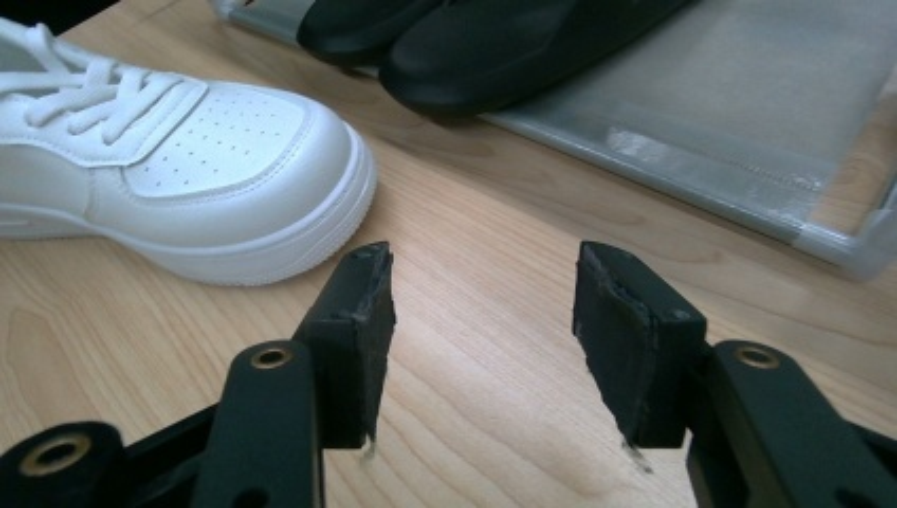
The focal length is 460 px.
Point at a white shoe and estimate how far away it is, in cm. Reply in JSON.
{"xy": [212, 172], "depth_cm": 19.1}
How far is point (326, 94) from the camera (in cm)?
30.3
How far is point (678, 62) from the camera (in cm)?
24.8
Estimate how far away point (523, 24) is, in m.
0.239
